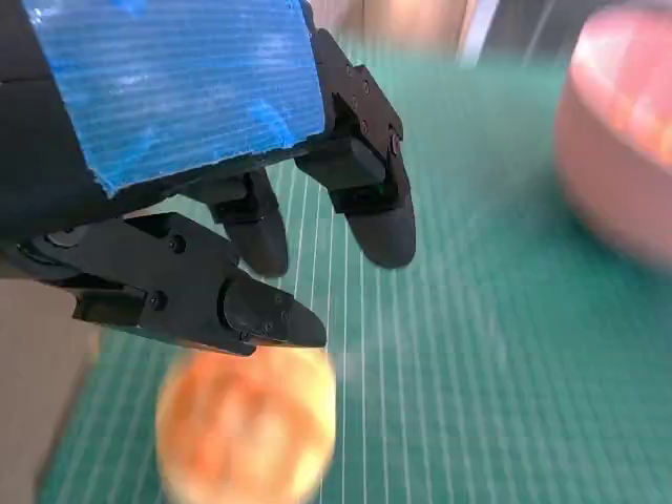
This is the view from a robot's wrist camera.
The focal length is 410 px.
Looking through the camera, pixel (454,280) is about 9in away.
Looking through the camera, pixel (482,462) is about 7in away.
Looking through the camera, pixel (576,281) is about 10in away.
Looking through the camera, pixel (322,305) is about 9in away.
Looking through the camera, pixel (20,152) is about 2in away.
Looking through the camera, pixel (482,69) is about 16in away.
